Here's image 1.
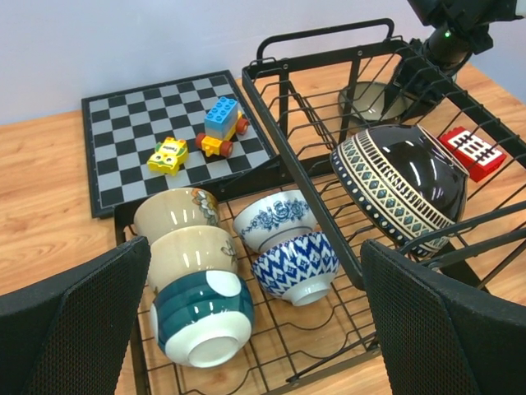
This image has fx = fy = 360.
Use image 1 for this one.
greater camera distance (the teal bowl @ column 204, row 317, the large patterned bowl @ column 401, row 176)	the teal bowl
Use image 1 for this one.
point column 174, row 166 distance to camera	58.3 centimetres
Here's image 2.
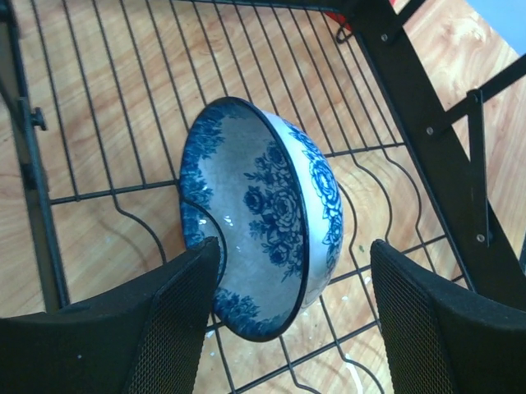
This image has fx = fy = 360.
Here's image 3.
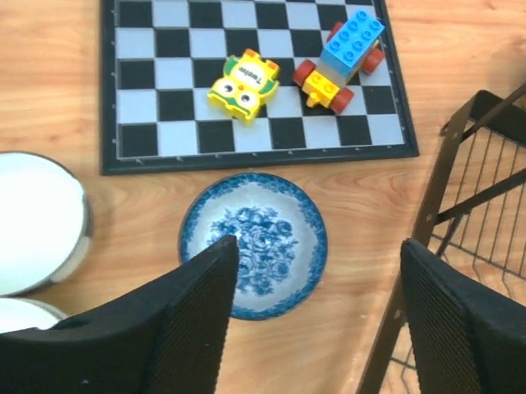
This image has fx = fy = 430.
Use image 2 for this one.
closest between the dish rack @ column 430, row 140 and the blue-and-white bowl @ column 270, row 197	the blue-and-white bowl
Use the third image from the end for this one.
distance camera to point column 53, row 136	67.6 centimetres
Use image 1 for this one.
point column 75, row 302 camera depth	9.0 centimetres
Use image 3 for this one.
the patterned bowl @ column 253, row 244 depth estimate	40.0 centimetres
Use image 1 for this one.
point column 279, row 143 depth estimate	31.4 centimetres
